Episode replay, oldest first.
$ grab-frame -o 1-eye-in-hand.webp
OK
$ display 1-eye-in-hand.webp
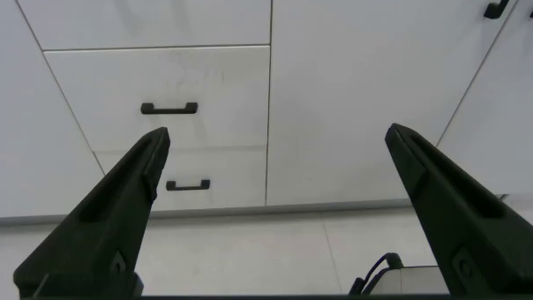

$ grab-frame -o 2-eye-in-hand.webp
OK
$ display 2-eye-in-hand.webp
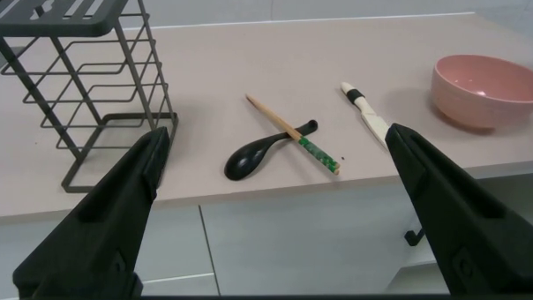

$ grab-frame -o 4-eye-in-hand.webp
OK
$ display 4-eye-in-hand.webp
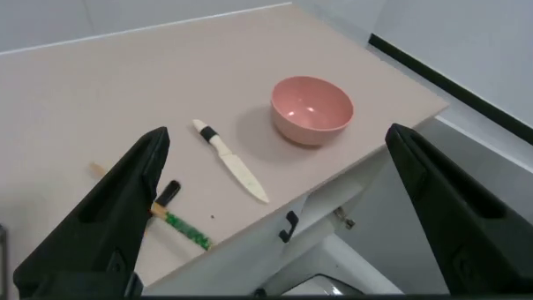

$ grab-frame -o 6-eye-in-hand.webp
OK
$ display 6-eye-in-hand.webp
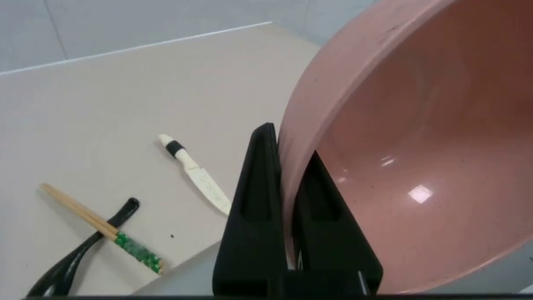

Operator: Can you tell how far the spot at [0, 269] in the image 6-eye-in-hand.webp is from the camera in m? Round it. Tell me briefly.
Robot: Close to 0.32 m.
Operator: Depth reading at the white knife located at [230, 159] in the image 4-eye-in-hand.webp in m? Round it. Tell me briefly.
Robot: That's 0.47 m.
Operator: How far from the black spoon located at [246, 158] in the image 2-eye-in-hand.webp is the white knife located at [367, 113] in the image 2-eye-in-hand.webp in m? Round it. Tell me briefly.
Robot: Around 0.22 m, point to point.
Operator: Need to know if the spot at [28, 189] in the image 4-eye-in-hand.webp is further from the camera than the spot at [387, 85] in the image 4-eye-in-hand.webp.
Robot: no
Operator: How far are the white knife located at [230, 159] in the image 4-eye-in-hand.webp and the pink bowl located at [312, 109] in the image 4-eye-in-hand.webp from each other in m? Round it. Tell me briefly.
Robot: Best guess: 0.21 m.
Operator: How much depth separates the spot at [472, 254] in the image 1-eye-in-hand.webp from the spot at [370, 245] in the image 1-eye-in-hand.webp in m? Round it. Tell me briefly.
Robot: It's 0.72 m deeper.
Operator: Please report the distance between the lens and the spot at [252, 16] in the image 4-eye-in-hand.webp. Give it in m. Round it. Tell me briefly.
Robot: It's about 0.86 m away.
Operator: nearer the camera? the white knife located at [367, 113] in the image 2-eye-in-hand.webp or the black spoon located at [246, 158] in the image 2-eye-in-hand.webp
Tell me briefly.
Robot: Going with the black spoon.
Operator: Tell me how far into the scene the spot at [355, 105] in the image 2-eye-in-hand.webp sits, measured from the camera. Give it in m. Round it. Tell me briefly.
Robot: About 0.49 m from the camera.
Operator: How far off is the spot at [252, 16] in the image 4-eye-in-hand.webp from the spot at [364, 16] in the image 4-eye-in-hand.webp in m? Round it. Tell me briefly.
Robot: 0.69 m
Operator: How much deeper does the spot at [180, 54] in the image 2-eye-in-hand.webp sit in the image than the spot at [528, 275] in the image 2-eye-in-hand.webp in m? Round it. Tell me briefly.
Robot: 0.58 m.
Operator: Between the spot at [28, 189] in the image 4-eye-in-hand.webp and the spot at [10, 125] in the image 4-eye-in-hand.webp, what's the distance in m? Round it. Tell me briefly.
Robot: The distance is about 0.15 m.
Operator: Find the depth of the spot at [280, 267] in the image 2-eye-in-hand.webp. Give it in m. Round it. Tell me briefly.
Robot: Maybe 0.53 m.
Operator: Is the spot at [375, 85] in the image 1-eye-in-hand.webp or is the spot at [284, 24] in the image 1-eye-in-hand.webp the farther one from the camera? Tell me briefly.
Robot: the spot at [375, 85] in the image 1-eye-in-hand.webp
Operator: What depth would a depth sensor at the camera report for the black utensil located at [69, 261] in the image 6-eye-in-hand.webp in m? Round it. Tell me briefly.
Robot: Roughly 0.31 m from the viewpoint.
